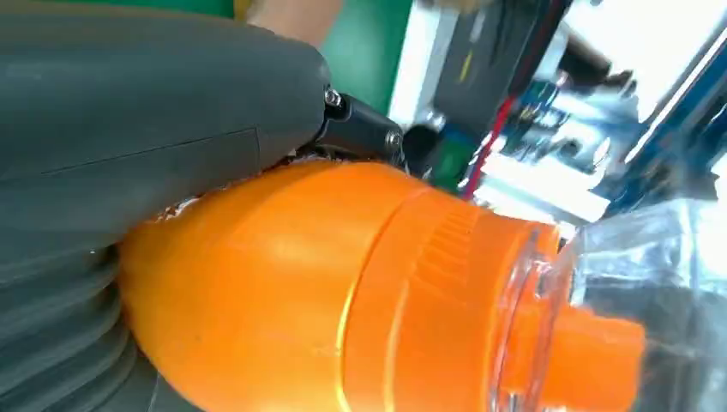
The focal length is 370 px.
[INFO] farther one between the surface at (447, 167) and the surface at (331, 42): The surface at (447, 167)
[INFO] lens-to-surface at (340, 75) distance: 602 mm
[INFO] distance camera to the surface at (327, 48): 540 mm
